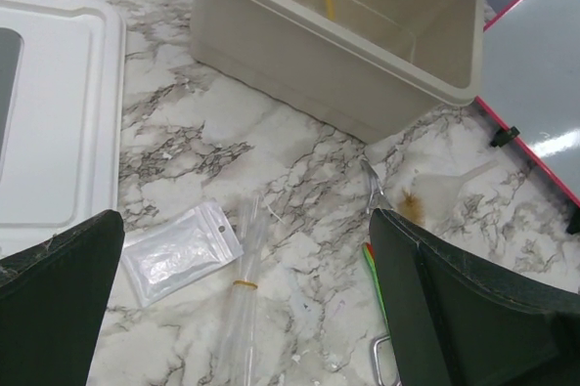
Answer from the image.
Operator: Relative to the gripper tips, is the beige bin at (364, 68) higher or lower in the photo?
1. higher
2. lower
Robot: 1
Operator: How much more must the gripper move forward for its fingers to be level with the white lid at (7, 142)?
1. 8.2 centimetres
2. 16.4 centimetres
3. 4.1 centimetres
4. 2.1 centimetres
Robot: 2
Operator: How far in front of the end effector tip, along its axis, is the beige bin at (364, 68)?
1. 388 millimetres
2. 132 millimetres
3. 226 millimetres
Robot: 3
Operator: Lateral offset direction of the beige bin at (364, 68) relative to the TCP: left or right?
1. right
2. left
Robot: 1
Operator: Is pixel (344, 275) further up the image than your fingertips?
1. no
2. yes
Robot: 1
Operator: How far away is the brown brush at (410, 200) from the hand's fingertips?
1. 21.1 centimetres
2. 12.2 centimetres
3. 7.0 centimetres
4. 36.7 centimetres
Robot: 4
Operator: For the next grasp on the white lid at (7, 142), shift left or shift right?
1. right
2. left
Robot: 2
